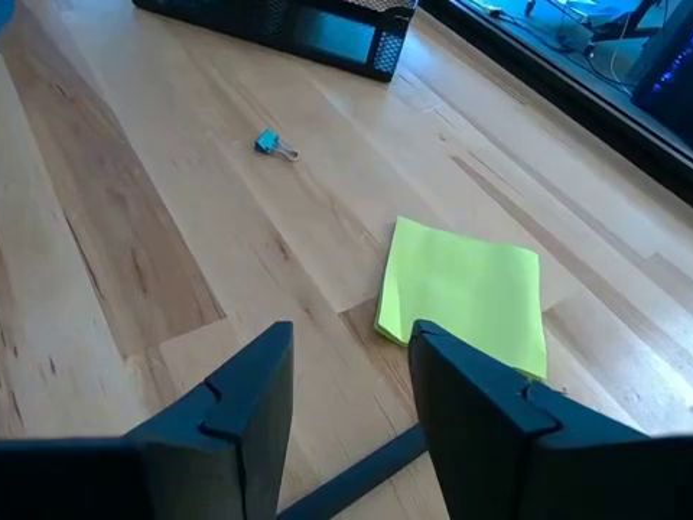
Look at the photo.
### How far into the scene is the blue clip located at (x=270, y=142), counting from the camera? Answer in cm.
about 26.8 cm

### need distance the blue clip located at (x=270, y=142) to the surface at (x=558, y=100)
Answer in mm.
about 250 mm

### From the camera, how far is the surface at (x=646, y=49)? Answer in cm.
about 253.6 cm

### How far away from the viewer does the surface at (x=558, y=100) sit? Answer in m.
about 0.387 m

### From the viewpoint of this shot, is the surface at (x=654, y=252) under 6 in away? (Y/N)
N

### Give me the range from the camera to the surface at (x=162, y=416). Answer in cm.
about 6.2 cm

